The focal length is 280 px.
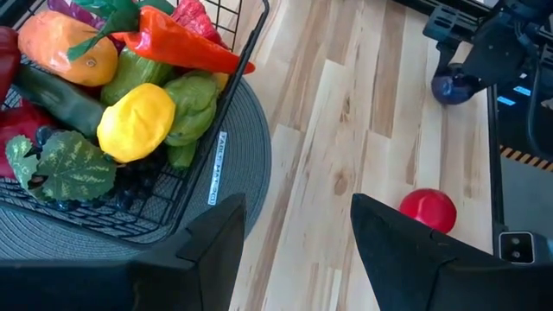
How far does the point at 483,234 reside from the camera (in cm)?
41.1

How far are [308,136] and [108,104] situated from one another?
0.809ft

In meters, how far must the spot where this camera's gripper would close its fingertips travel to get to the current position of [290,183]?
0.260

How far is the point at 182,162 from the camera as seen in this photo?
30.0cm

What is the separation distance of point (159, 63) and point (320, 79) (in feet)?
0.827

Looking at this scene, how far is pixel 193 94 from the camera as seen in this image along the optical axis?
0.263 meters

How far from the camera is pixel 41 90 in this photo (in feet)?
0.778

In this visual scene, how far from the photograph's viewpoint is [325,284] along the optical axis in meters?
0.338

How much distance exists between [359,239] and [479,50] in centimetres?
41.5

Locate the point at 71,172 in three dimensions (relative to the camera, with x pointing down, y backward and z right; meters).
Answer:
(0.010, -0.188, -0.141)

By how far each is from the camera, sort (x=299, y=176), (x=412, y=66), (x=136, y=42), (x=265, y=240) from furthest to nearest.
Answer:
(x=412, y=66) → (x=299, y=176) → (x=265, y=240) → (x=136, y=42)

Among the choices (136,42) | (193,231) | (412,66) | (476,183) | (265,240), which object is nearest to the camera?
(193,231)

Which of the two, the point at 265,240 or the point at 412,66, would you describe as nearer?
the point at 265,240

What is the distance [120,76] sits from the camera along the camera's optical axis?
0.252m

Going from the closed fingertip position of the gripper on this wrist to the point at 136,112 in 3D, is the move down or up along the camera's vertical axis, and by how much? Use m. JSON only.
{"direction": "up", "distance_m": 0.053}

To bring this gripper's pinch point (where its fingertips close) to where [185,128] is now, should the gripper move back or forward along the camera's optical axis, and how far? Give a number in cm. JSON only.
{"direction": "forward", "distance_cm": 14.6}

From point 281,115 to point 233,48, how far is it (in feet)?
0.412

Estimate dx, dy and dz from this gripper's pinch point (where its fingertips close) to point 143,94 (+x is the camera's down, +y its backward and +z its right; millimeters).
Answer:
(-68, -105, -114)

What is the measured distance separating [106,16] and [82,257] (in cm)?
23.7

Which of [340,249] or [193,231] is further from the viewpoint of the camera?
[340,249]

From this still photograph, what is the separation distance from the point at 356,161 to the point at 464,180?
0.607ft

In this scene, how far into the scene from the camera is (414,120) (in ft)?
1.482

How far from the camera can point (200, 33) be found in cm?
28.7

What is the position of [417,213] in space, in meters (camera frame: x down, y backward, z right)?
(0.070, -0.348, 0.174)

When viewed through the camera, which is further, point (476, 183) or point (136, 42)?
point (476, 183)

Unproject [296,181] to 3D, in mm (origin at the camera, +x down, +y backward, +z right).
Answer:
(32, -372, 24)

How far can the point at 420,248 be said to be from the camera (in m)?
0.065
